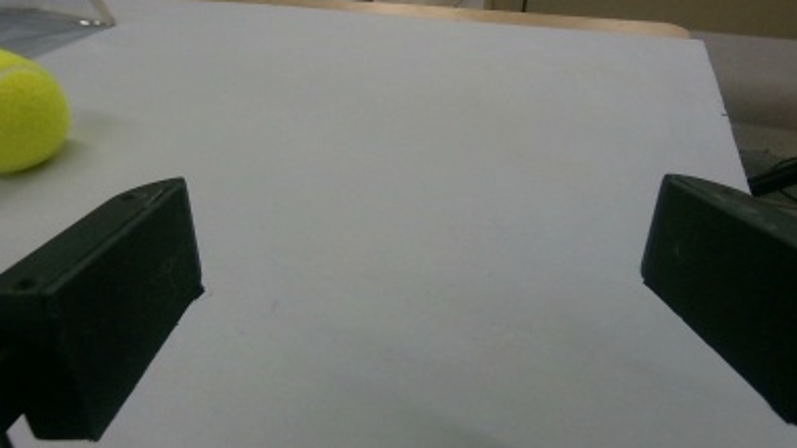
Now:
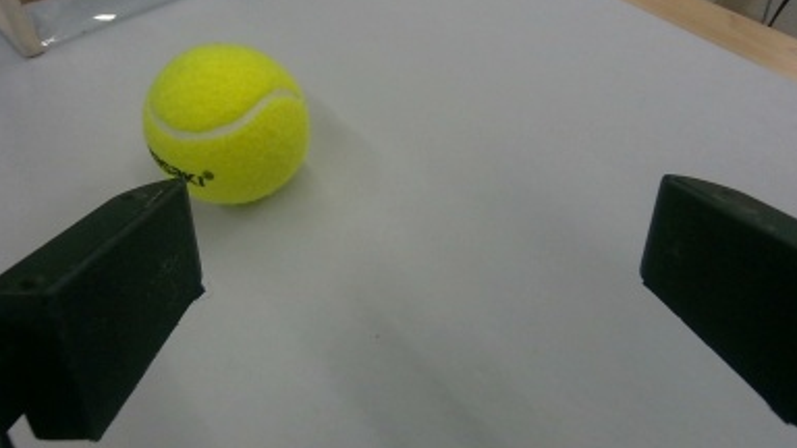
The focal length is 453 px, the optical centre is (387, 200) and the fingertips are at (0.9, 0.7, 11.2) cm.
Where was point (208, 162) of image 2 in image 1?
out of view
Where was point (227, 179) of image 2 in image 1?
out of view
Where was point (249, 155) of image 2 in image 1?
[2, 106]
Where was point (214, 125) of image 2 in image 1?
out of view
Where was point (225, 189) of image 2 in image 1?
out of view
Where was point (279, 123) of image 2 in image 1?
[26, 84]
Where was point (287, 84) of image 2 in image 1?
[29, 65]
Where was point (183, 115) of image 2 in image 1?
out of view
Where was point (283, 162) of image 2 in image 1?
[40, 115]
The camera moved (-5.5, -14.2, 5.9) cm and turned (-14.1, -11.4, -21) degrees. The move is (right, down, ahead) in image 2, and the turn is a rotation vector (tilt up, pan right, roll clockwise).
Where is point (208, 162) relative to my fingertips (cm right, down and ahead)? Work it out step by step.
In image 1: out of view, so can't triangulate
Depth by eye ≈ 16.6 cm
Right of the camera = (x - centre x) × depth / focal length = (208 - 387) × 16.6 / 453 = -6.6 cm
Down from the camera = (y - centre y) × depth / focal length = (162 - 200) × 16.6 / 453 = -1.4 cm
From the fingertips = (right, down, depth) - fingertips = (-6.6, -1.4, 16.6) - (0.9, 0.7, 11.2) = (-7.5, -2.1, 5.4) cm
Between the fingers? no
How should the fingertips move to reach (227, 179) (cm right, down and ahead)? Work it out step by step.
In image 1: out of view, so can't triangulate
Depth by eye ≈ 17.2 cm
Right of the camera = (x - centre x) × depth / focal length = (227 - 387) × 17.2 / 453 = -6.1 cm
Down from the camera = (y - centre y) × depth / focal length = (179 - 200) × 17.2 / 453 = -0.8 cm
From the fingertips = (right, down, depth) - fingertips = (-6.1, -0.8, 17.2) - (0.9, 0.7, 11.2) = (-7.0, -1.5, 6.0) cm
Between the fingers? no
